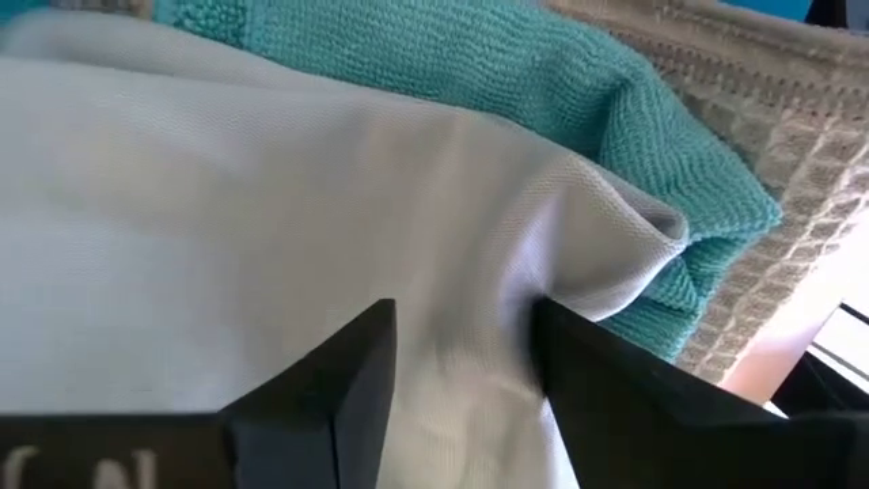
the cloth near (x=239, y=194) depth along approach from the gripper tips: 17 mm.
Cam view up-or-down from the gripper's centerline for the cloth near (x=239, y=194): Up.
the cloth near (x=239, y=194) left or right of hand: Left.
